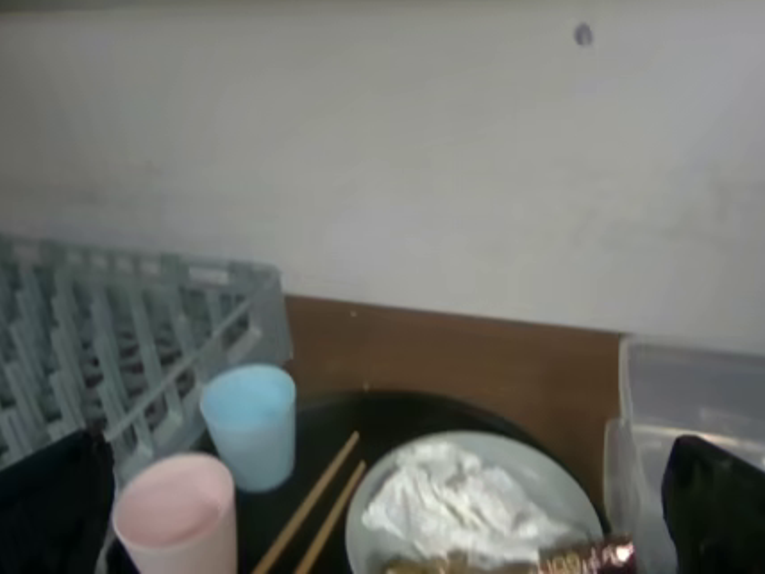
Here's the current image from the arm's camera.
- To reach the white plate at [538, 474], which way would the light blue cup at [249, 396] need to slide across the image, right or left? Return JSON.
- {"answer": "right"}
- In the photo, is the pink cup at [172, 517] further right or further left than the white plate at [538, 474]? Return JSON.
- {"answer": "left"}
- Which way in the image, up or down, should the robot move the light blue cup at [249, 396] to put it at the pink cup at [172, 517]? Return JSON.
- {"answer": "down"}
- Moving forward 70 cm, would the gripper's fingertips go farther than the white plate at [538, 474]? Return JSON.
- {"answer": true}
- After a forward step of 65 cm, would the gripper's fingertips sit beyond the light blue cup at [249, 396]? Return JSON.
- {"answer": true}
